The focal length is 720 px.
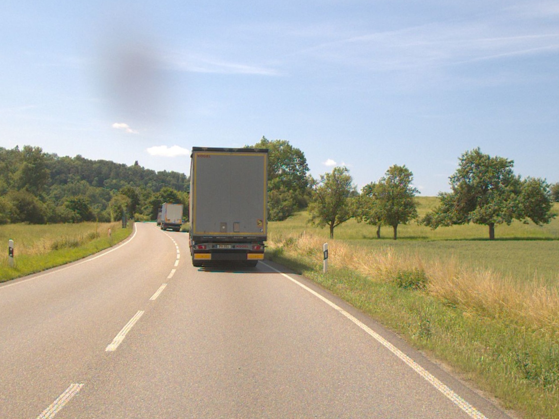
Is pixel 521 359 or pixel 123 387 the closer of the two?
pixel 123 387

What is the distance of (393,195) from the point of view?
61100 millimetres

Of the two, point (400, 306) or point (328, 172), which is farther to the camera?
point (328, 172)

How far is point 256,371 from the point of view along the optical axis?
7.68 meters

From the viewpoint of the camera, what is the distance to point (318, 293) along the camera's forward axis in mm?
16517

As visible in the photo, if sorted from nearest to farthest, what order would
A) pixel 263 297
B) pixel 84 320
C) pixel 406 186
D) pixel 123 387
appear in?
pixel 123 387
pixel 84 320
pixel 263 297
pixel 406 186

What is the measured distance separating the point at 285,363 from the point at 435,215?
173 ft

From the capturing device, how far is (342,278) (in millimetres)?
19666

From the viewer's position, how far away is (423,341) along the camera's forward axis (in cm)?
975

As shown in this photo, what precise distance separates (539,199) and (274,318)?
167 ft

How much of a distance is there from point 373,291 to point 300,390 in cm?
993

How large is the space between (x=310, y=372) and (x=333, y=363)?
22.3 inches

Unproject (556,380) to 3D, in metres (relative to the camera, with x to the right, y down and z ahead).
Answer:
(2.70, 1.59, 7.05)

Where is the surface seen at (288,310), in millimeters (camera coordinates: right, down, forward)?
(159, 1758, 13162)

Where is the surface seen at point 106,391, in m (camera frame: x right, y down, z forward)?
(-1.60, 1.60, 6.60)

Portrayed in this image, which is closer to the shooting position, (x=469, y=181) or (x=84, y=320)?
(x=84, y=320)

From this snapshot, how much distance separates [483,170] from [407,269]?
4352 cm

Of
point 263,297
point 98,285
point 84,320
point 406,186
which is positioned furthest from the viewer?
point 406,186

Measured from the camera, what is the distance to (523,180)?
2371 inches

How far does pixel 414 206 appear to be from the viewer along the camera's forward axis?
229 feet

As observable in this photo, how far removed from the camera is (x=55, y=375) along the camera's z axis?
728 centimetres

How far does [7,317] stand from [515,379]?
8.09 meters

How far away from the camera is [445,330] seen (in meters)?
10.5
